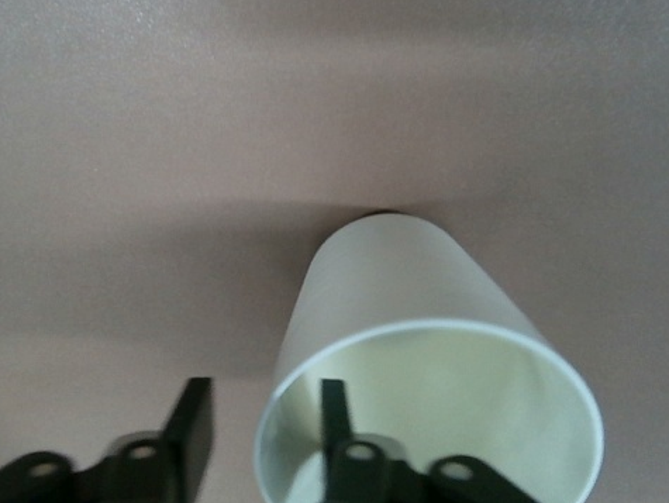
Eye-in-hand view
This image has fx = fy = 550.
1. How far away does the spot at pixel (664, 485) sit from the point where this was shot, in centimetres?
About 24.5cm.
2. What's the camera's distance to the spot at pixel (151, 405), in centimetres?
About 22.2cm.
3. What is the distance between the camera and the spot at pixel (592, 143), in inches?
About 7.0in.
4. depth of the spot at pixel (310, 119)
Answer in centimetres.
About 17.3cm.
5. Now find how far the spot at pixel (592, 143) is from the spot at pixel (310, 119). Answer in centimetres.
About 9.1cm.
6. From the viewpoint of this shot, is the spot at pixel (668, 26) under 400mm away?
Yep.
